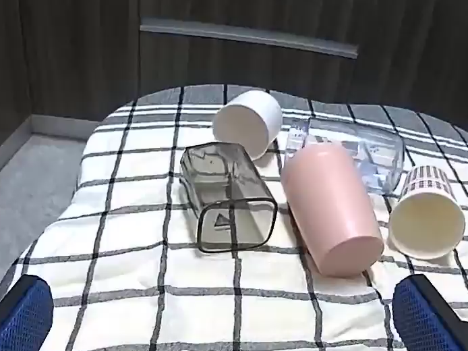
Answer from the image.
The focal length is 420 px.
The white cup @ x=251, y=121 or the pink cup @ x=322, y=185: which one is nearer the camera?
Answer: pink cup
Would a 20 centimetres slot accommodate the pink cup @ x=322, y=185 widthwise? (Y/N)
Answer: Y
